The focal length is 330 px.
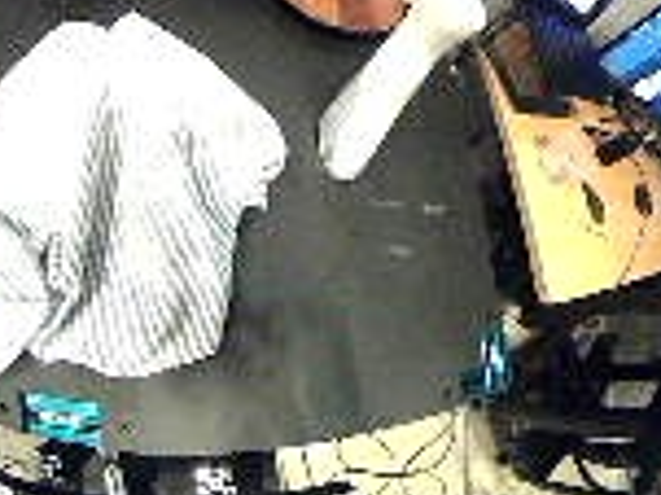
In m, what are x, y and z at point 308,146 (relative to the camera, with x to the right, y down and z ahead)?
(-0.031, -0.129, 0.418)

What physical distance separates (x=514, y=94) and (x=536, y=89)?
0.14 m

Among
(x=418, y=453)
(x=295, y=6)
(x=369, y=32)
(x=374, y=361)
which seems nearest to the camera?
(x=374, y=361)

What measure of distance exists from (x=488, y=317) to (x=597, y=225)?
47.0 centimetres

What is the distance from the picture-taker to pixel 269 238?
376mm

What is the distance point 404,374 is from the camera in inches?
15.33

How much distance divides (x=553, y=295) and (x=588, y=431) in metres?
0.62

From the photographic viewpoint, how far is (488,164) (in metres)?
0.79

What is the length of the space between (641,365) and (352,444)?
1473 mm

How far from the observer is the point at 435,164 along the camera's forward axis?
481 mm

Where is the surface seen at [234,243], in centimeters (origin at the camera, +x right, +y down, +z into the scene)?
(-10.4, -0.3, 35.9)

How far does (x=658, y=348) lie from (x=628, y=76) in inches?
67.65

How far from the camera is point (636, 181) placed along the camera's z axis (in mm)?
806

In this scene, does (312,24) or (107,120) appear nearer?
(107,120)

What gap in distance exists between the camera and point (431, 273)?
43.4 cm

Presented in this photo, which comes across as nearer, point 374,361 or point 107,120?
point 107,120

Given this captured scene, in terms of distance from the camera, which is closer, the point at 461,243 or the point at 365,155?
the point at 365,155

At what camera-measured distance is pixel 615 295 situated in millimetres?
673

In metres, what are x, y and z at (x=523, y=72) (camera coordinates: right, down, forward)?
(0.478, -0.437, 0.662)

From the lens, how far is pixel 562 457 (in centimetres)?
106.9

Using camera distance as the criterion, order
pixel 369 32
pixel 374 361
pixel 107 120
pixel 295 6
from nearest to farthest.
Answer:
pixel 107 120
pixel 374 361
pixel 295 6
pixel 369 32

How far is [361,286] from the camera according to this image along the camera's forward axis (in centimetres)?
39.8

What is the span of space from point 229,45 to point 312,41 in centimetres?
13.3
